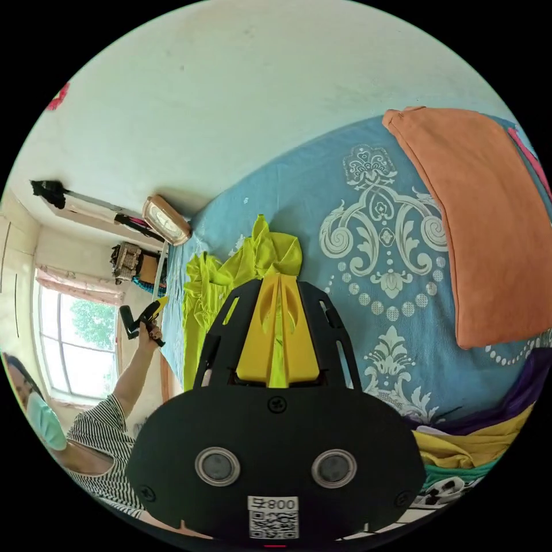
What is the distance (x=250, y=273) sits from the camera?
445mm

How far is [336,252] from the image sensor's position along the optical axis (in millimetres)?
296

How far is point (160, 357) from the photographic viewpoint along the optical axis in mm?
3065

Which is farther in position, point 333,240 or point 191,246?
point 191,246

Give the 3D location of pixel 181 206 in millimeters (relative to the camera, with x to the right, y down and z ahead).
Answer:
(-635, -496, 894)

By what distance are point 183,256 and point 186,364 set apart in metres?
0.711

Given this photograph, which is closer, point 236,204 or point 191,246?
point 236,204

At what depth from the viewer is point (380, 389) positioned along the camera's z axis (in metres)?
0.188

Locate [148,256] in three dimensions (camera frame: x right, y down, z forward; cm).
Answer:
(-224.3, -41.7, 226.8)

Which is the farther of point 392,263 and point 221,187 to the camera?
point 221,187

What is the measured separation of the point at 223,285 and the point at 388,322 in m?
0.497

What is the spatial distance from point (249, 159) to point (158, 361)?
4.514 metres

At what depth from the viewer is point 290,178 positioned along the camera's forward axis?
1.364ft

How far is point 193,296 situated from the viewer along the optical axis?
0.662 m

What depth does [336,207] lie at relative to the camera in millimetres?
309

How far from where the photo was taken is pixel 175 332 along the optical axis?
2.881 ft

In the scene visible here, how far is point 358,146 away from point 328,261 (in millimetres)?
312

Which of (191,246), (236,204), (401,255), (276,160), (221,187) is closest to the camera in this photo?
(401,255)

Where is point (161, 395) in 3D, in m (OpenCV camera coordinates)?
(-3.028, 3.025, 2.917)

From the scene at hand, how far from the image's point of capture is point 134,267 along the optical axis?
77.54 inches

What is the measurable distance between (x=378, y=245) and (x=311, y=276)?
0.143 metres

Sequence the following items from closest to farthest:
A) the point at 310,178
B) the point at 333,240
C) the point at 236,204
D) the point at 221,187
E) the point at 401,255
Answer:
the point at 401,255 → the point at 333,240 → the point at 310,178 → the point at 236,204 → the point at 221,187

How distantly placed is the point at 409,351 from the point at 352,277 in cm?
15.7
